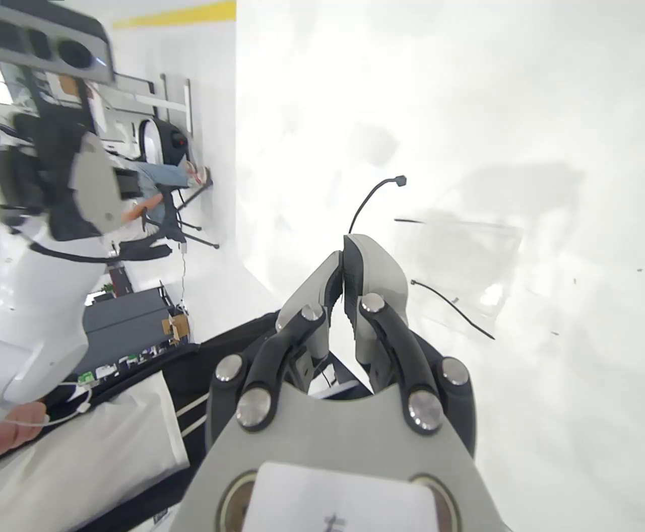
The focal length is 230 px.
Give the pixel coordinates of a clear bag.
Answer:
[464,262]

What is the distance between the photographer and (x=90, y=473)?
39.0 centimetres

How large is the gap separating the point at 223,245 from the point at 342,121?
237.8 cm

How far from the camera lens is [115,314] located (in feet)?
12.14

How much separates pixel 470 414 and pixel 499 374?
207 mm

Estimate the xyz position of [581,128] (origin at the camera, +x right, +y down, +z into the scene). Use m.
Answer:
(0.159, -0.079, 0.148)

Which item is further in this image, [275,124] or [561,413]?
[275,124]

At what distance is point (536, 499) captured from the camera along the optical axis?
0.21 m

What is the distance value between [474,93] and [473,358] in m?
0.24

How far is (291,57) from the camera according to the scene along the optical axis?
1.024 feet

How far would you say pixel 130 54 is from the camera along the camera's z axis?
9.178 feet

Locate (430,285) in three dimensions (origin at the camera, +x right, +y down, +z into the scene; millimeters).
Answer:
(96, 40, 244)

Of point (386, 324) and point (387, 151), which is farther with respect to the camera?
point (387, 151)

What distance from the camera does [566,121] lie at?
15.2 cm

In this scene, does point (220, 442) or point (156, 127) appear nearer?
point (220, 442)

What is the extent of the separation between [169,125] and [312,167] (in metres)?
2.73

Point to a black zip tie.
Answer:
[374,192]

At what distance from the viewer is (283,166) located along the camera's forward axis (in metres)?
0.37

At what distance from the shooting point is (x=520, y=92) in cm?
16.5
